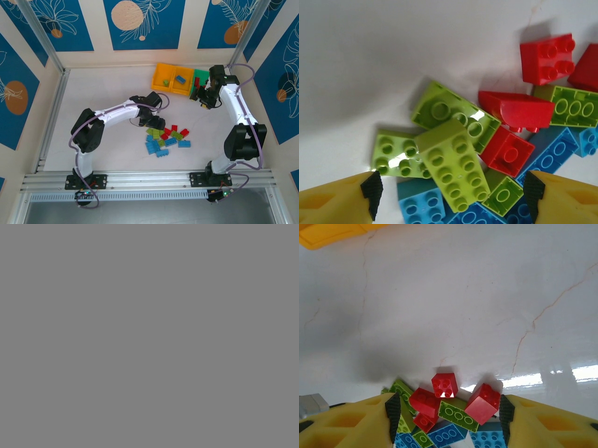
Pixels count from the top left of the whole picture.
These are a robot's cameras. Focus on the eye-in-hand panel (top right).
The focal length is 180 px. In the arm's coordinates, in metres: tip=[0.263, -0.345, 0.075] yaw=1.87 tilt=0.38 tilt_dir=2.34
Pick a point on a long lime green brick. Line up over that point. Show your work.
Long lime green brick: at (453, 170)
Where the gripper would land: (441, 162)
Offset right in the image ≈ 0.008 m
Offset up in the image ≈ -0.010 m
Image right, in the arm's axes = (cos(yaw), sin(yaw)) = (cos(1.87), sin(1.87)) = (-0.295, 0.956)
Image up, in the arm's axes = (-sin(yaw), cos(yaw)) = (-0.956, -0.295)
Move = offset right · image right + offset up · image up = 0.008 · (-0.295, 0.956) + (-0.010) · (-0.956, -0.295) = (0.007, 0.011) m
Goal = tip + move = (0.263, -0.345) + (0.007, 0.011) = (0.270, -0.334) m
Length of the move = √(0.007² + 0.011²) = 0.013 m
Already lined up (within 0.02 m)? 0.013 < 0.02, so yes
